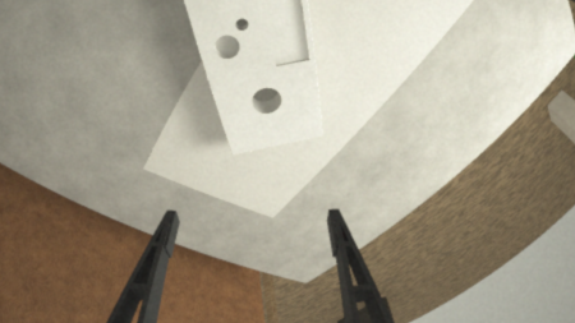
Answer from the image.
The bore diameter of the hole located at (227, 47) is 2.4 centimeters.
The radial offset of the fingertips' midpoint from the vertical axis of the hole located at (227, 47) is 2.0 centimeters.
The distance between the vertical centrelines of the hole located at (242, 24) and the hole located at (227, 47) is 2.6 centimeters.
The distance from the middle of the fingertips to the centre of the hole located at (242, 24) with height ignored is 3.8 centimeters.
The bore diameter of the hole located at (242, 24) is 1.2 centimeters.
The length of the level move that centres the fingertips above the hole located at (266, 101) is 5.2 centimeters.
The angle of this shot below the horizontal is 48 degrees.
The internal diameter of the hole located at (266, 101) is 3.1 centimeters.
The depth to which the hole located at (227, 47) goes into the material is 1.2 centimeters.
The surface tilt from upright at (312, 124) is 90 degrees.
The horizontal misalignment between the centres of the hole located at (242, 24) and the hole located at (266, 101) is 8.5 centimeters.
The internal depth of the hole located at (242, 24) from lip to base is 1.5 centimeters.
